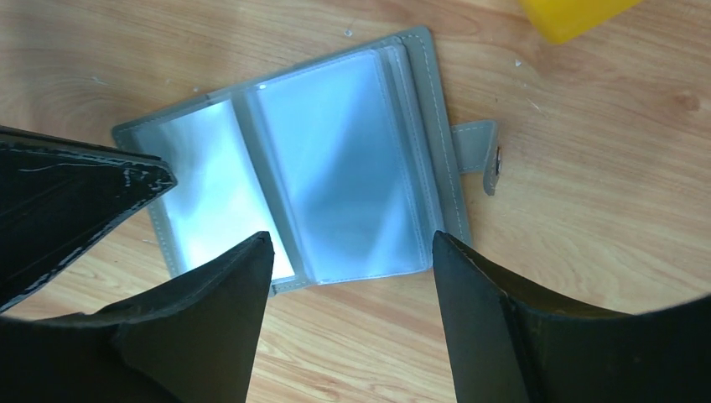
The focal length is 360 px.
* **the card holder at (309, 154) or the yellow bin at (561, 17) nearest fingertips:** the card holder
